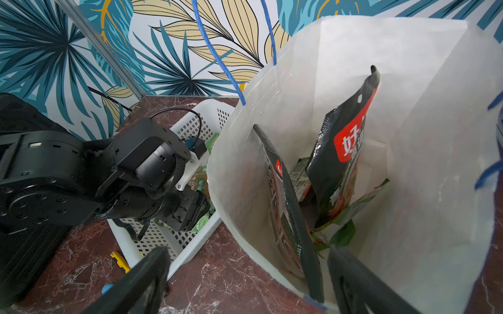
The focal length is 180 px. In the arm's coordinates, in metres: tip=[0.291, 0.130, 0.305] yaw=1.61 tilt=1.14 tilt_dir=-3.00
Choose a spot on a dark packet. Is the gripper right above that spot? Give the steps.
Dark packet: at (308, 266)
Spot straight below the gripper: (281, 288)
Error right in the picture: about 0.035 m
Error up in the picture: about 0.002 m
Picture right, in the arm's axes = (cos(yaw), sin(yaw)) = (cos(1.61), sin(1.61)) = (-0.039, 0.999)
Picture up, in the arm's axes = (-sin(yaw), cos(yaw)) = (-0.999, -0.039)
Move = error right * picture right + error up * picture up = 0.035 * (-0.039, 0.999) + 0.002 * (-0.999, -0.039) = (-0.003, 0.035) m
New position = tip + move = (0.291, 0.130) + (-0.003, 0.035) = (0.288, 0.165) m
Length of the move = sqrt((-0.003)^2 + 0.035^2) = 0.035 m
Lined up (within 0.02 m)? 0.035 >= 0.02, so no
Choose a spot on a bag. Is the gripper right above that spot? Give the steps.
Bag: at (421, 240)
Spot straight below the gripper: (281, 288)
Error right in the picture: about 0.131 m
Error up in the picture: about 0.020 m
Picture right, in the arm's axes = (cos(yaw), sin(yaw)) = (cos(1.61), sin(1.61)) = (-0.039, 0.999)
Picture up, in the arm's axes = (-sin(yaw), cos(yaw)) = (-0.999, -0.039)
Move = error right * picture right + error up * picture up = 0.131 * (-0.039, 0.999) + 0.020 * (-0.999, -0.039) = (-0.025, 0.130) m
New position = tip + move = (0.291, 0.130) + (-0.025, 0.130) = (0.266, 0.260) m
Length of the move = sqrt((-0.025)^2 + 0.130^2) = 0.132 m
Lined up (within 0.02 m)? 0.132 >= 0.02, so no
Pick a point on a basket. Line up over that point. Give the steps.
Basket: at (163, 238)
Spot straight below the gripper: (281, 288)
Error right in the picture: about -0.255 m
Error up in the picture: about 0.087 m
Picture right, in the arm's axes = (cos(yaw), sin(yaw)) = (cos(1.61), sin(1.61)) = (-0.039, 0.999)
Picture up, in the arm's axes = (-sin(yaw), cos(yaw)) = (-0.999, -0.039)
Move = error right * picture right + error up * picture up = -0.255 * (-0.039, 0.999) + 0.087 * (-0.999, -0.039) = (-0.077, -0.258) m
New position = tip + move = (0.291, 0.130) + (-0.077, -0.258) = (0.214, -0.128) m
Length of the move = sqrt((-0.077)^2 + (-0.258)^2) = 0.269 m
Lined up before moving (within 0.02 m)? 0.269 >= 0.02, so no
